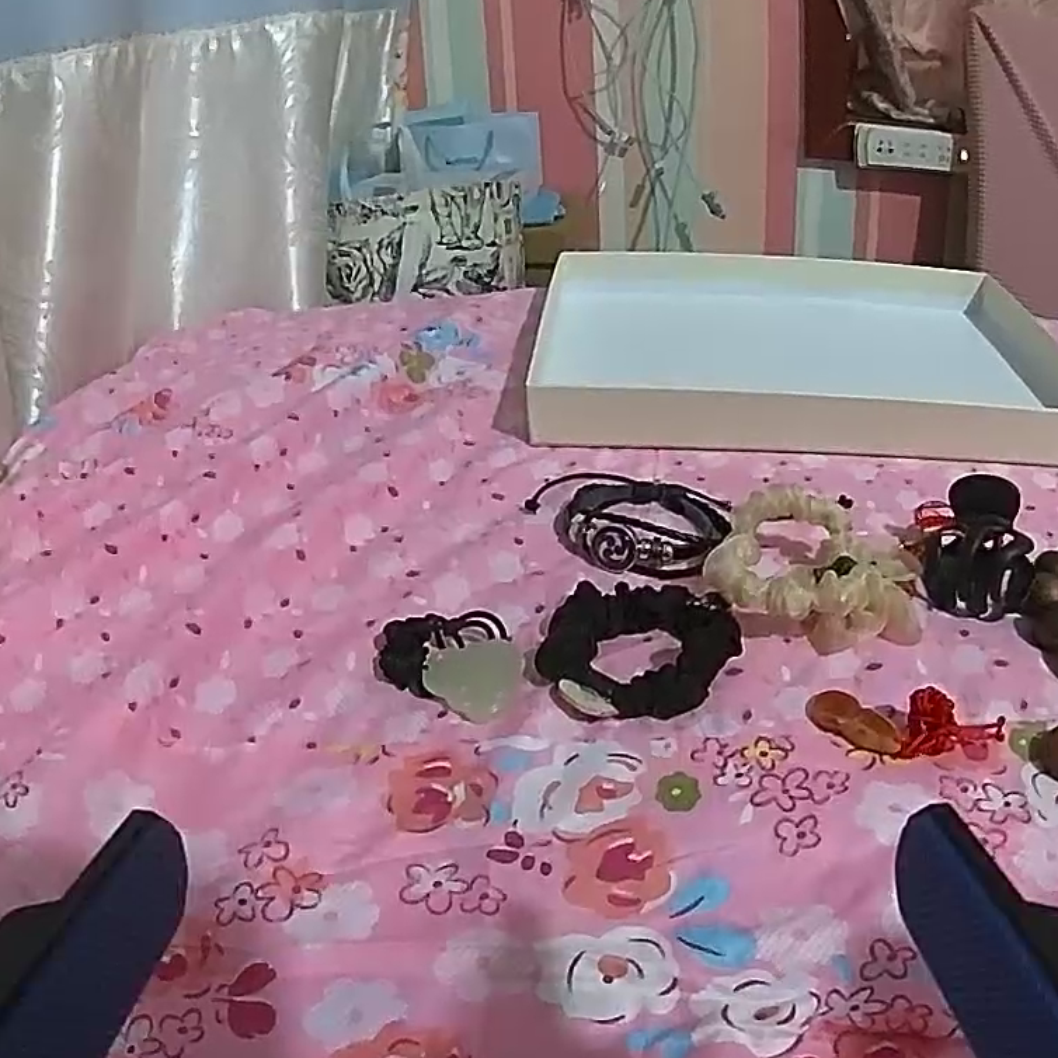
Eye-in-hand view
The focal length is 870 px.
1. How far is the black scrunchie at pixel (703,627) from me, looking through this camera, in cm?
30.3 cm.
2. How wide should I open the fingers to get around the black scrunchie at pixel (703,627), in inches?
2.7 in.
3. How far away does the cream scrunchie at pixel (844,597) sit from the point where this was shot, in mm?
293 mm.
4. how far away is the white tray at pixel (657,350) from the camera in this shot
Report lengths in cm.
52.9 cm.
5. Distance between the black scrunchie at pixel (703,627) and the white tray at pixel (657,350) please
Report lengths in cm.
27.7 cm.
